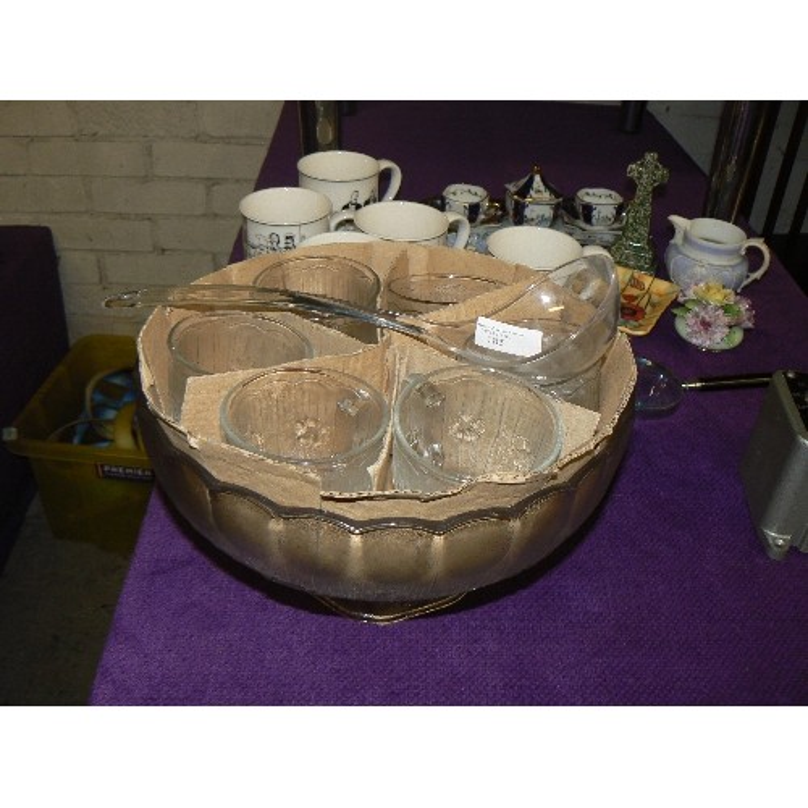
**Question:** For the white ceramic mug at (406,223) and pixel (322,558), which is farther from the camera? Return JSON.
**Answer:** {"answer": "white ceramic mug at (406,223)"}

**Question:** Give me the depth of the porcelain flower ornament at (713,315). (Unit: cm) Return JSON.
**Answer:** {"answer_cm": 102.5}

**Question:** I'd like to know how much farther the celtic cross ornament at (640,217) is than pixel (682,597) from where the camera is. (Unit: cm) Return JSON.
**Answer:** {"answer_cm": 25.7}

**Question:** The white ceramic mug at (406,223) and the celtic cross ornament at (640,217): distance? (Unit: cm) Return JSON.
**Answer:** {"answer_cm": 20.1}

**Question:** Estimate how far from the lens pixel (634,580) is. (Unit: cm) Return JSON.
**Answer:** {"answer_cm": 84.8}

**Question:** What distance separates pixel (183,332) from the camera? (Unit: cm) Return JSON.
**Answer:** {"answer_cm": 79.8}

